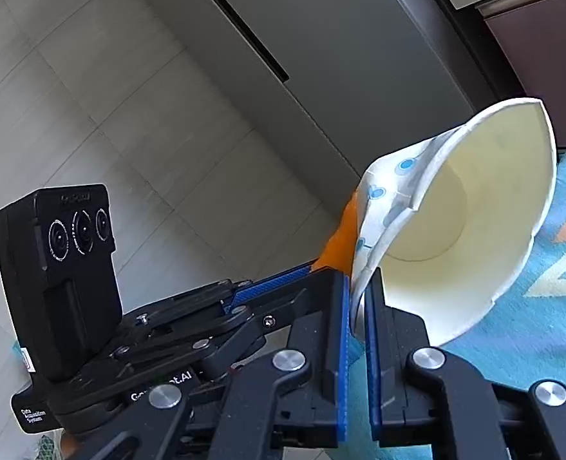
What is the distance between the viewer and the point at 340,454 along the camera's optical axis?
0.598ft

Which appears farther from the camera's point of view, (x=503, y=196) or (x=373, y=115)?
(x=373, y=115)

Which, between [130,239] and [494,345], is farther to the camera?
[130,239]

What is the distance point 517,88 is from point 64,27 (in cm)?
140.1

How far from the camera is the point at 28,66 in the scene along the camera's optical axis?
3.558 ft

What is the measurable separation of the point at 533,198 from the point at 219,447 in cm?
13.1

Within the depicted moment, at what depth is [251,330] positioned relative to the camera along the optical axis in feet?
0.53

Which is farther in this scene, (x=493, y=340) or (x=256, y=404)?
(x=493, y=340)

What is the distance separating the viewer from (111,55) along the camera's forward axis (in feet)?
3.91

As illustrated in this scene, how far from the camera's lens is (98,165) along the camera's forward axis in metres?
1.22

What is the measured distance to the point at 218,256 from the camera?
1.40 metres

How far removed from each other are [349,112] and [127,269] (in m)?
0.91

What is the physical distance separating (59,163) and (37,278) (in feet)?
4.07

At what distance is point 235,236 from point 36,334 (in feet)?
4.20

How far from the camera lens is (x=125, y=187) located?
4.136ft

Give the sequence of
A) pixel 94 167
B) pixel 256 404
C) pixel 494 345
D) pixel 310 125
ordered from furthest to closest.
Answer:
pixel 94 167 → pixel 310 125 → pixel 494 345 → pixel 256 404

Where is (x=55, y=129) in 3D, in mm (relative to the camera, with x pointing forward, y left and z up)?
(1150, 787, 305)

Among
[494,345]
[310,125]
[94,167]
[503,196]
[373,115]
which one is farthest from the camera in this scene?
[94,167]

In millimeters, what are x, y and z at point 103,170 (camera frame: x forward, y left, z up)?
(1227, 610, 181)

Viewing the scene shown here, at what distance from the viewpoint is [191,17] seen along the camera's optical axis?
41.43 inches

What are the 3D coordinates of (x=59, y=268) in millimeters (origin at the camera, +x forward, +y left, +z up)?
(163, 105, -20)

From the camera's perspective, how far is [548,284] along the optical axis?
158mm

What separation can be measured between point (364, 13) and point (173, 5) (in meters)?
0.78
